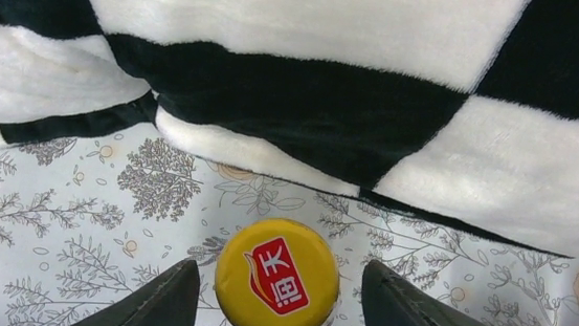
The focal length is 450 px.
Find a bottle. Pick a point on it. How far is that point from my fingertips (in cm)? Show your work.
Where the fingertips would meet: at (278, 270), depth ≈ 14.9 cm
Bottle: at (277, 266), depth ≈ 11.7 cm
Ahead = object depth - fingertip depth = 11.7 - 14.9 = -3.2 cm
Right of the fingertips ≈ 0.0 cm
Down from the fingertips ≈ -0.5 cm
Total distance = sqrt(ahead^2 + right^2 + down^2) = sqrt((-3.2)^2 + 0.0^2 + (-0.5)^2) = 3.2 cm
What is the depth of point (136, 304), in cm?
10.3
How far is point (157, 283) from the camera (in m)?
0.118
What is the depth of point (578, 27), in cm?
14.8
